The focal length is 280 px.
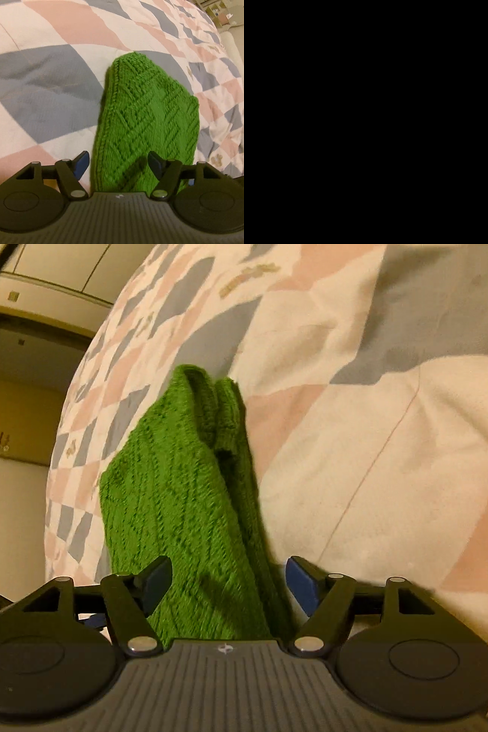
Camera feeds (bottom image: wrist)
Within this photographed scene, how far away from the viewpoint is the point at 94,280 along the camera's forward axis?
1410 mm

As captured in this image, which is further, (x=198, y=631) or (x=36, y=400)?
(x=36, y=400)

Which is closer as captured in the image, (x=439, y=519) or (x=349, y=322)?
(x=439, y=519)

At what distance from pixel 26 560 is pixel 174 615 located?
203.5 cm

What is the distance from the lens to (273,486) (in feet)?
0.595

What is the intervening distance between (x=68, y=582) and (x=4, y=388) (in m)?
2.880

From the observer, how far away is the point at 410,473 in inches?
4.81

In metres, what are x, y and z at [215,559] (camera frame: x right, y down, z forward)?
(-0.017, 0.042, 0.162)

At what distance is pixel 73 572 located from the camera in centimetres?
57.1

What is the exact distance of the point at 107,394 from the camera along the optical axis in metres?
0.588

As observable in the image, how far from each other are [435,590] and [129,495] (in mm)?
256

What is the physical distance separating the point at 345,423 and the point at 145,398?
14.06 inches

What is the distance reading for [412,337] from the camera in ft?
0.426

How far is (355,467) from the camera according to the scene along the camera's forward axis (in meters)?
0.145

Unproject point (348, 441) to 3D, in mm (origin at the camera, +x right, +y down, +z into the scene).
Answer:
(60, -27, 153)

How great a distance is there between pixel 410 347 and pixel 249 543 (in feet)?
0.524

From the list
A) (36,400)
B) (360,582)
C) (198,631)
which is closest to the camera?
(360,582)

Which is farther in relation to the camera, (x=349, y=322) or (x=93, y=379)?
(x=93, y=379)

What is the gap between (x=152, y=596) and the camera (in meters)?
0.105

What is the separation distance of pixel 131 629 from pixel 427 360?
182 millimetres

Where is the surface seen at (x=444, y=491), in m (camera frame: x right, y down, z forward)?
(0.095, 0.001, 0.108)

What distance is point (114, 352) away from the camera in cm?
66.7

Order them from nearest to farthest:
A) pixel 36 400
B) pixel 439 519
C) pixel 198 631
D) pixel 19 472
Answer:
1. pixel 439 519
2. pixel 198 631
3. pixel 19 472
4. pixel 36 400
